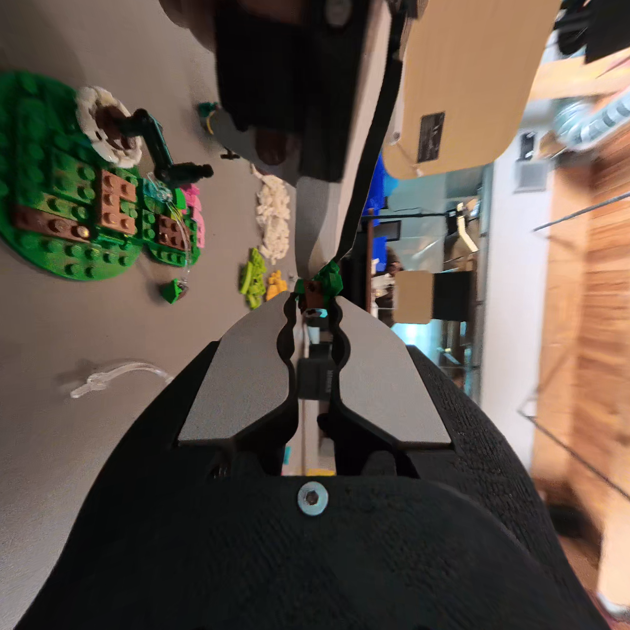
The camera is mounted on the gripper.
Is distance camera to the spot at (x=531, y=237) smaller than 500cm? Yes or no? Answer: yes
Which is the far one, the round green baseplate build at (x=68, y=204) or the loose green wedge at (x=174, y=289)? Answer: It's the loose green wedge.
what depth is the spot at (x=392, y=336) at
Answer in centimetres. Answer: Close to 9.8cm.
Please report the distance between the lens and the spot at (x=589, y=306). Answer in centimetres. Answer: Looks like 317.3cm.
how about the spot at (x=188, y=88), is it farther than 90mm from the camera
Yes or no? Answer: yes
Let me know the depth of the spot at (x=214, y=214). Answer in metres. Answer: The camera is 0.221m from the spot at (x=214, y=214).
